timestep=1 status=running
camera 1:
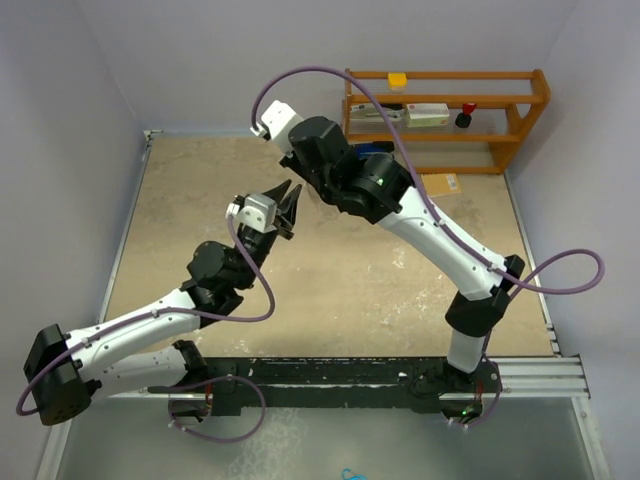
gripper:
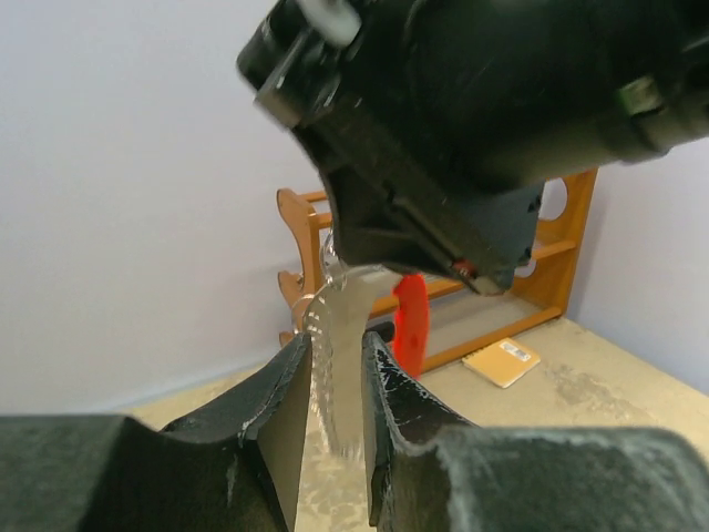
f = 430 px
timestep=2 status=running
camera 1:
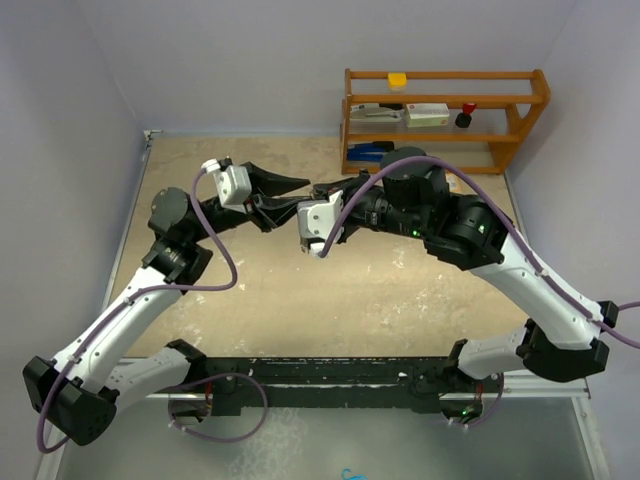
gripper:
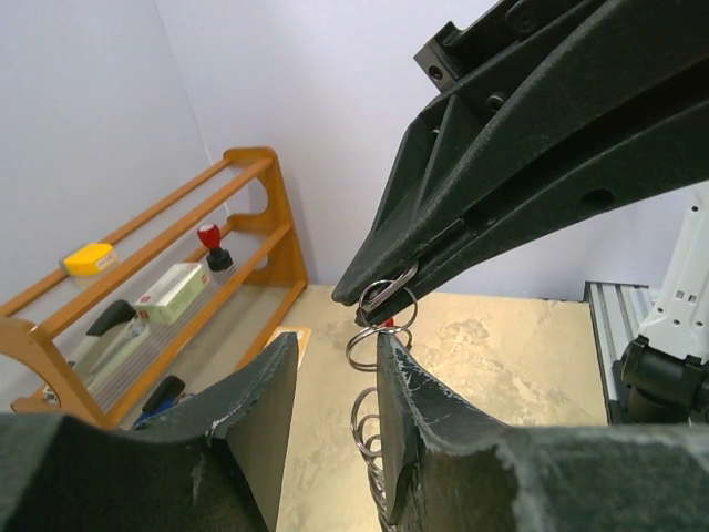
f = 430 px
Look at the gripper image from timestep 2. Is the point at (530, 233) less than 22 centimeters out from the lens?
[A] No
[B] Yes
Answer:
[B] Yes
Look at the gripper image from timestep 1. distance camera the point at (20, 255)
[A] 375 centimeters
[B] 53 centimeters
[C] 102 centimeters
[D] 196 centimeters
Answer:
[B] 53 centimeters
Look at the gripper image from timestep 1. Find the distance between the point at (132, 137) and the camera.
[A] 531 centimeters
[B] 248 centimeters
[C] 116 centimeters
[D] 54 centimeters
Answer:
[D] 54 centimeters
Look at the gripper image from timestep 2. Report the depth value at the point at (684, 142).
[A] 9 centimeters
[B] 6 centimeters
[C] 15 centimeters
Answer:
[A] 9 centimeters
